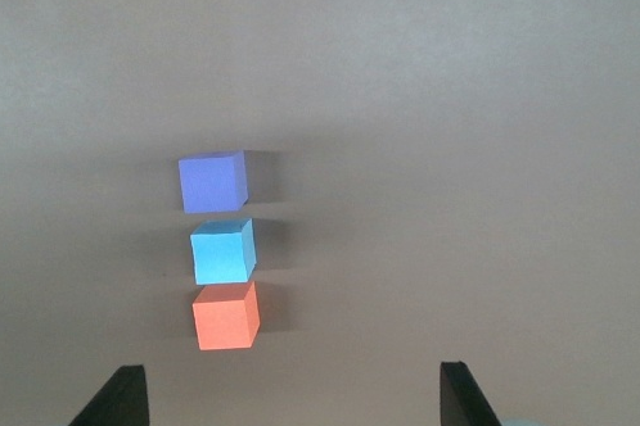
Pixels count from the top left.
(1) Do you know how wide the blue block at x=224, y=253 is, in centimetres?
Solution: 7.5 cm
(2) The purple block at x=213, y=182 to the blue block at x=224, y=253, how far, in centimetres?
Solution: 8.1 cm
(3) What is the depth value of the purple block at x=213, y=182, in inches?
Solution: 21.4 in
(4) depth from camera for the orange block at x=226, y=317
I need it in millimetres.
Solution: 576 mm
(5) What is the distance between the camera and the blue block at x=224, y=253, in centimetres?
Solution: 55.7 cm
